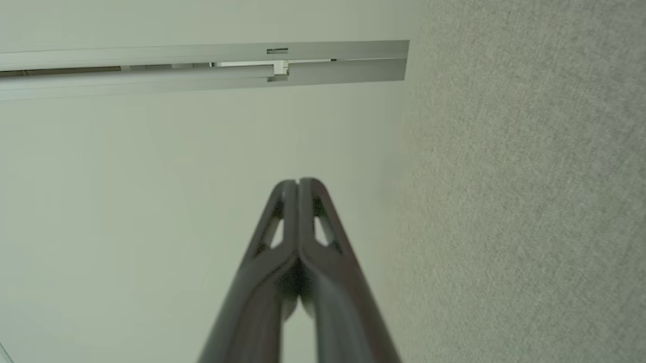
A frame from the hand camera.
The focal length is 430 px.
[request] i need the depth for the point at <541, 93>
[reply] From the lens, the point at <541, 93> is about 20.6 cm away.
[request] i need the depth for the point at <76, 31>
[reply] From the lens, the point at <76, 31> is about 63.5 cm away.
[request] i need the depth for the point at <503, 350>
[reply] From the lens, the point at <503, 350> is about 25.6 cm away.
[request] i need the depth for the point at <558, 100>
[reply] From the lens, the point at <558, 100> is about 19.7 cm away.
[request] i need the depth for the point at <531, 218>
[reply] From the lens, the point at <531, 218> is about 22.2 cm away.
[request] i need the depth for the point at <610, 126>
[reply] From the lens, the point at <610, 126> is about 17.0 cm away.
